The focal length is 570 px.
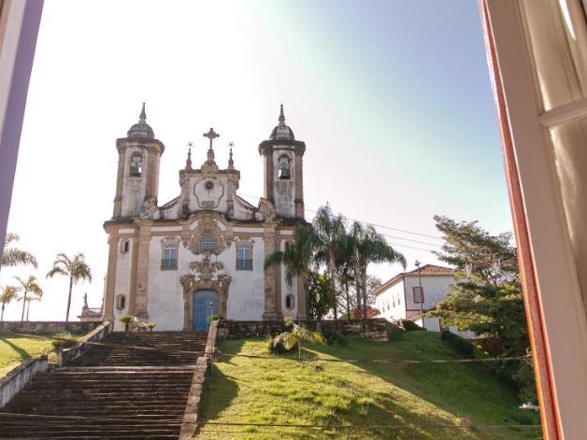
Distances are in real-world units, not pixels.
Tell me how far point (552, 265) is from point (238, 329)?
18.4 m

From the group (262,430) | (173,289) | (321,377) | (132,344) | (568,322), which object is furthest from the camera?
(173,289)

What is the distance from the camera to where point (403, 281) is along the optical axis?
3376cm

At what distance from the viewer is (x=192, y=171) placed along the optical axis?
24.3 m

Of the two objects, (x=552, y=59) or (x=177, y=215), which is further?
(x=177, y=215)

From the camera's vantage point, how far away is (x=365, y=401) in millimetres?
11940

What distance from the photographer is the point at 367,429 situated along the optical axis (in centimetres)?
1088

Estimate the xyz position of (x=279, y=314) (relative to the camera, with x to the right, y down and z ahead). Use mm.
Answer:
(-501, 3421, 21378)

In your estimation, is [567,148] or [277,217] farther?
[277,217]

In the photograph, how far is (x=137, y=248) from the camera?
22200mm

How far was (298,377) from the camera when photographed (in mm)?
13438

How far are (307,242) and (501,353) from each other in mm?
7952

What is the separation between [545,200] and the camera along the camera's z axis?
3.31ft

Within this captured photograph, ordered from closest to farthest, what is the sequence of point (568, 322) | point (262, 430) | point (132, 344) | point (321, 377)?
point (568, 322), point (262, 430), point (321, 377), point (132, 344)

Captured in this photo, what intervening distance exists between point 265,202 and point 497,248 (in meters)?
9.23

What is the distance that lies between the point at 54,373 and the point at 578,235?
14.5 m

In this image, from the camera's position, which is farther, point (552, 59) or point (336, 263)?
point (336, 263)

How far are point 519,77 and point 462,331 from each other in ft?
62.4

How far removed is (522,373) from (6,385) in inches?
483

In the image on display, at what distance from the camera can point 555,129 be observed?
1060 millimetres

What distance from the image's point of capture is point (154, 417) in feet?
37.3

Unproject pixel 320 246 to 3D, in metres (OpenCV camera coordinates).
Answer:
(1.02, 0.94, 21.87)

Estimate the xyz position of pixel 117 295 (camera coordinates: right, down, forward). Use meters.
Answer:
(-6.66, 2.79, 21.76)
